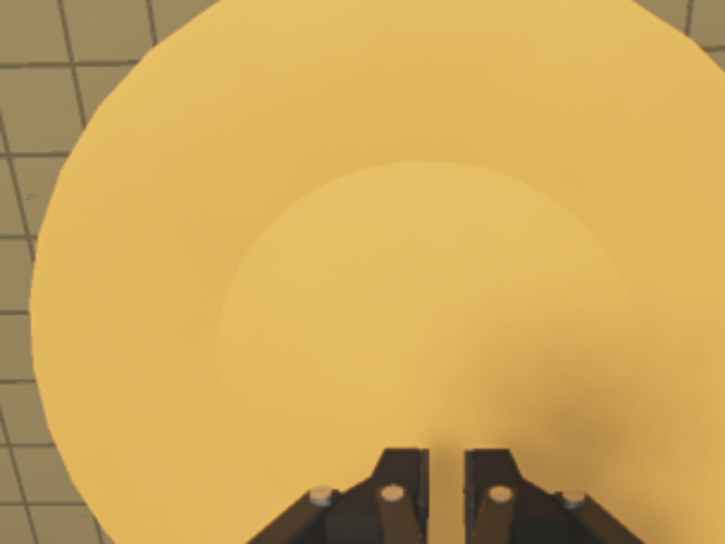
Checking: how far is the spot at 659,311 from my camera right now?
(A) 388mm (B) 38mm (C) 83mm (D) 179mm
D
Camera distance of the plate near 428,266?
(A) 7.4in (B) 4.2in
A
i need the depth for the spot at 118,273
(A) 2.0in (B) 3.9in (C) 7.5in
C
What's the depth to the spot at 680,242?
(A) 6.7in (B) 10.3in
A
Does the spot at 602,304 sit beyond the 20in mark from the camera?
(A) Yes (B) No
B
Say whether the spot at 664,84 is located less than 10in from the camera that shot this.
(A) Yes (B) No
A
